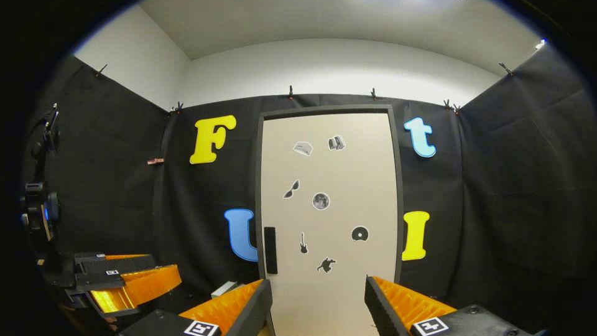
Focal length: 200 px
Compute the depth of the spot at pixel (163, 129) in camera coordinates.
113.9 centimetres
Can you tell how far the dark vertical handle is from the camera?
47.9 centimetres
